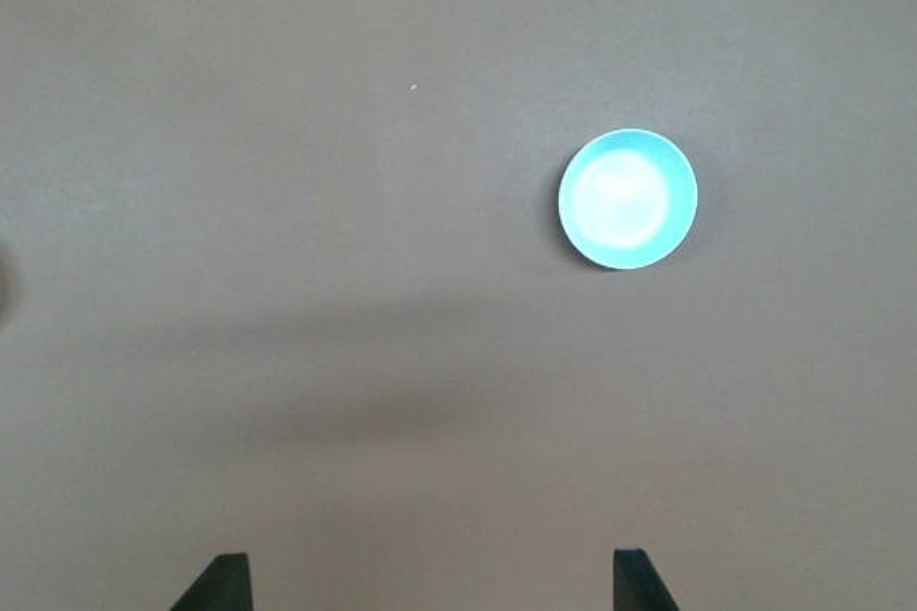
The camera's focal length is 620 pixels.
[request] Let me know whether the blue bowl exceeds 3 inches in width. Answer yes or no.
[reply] yes
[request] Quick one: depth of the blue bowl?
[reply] 22.4 inches
